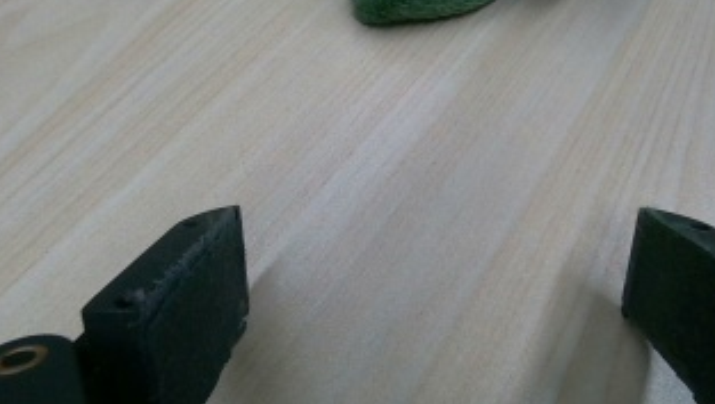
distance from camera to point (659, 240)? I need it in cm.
7.8
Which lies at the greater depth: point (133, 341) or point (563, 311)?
point (563, 311)
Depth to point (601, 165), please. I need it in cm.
11.6
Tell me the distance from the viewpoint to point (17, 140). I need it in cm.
13.1
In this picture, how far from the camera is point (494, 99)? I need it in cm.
12.8
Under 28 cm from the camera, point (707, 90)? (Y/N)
Y.
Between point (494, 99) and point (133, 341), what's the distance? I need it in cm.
10.2
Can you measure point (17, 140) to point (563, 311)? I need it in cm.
13.7
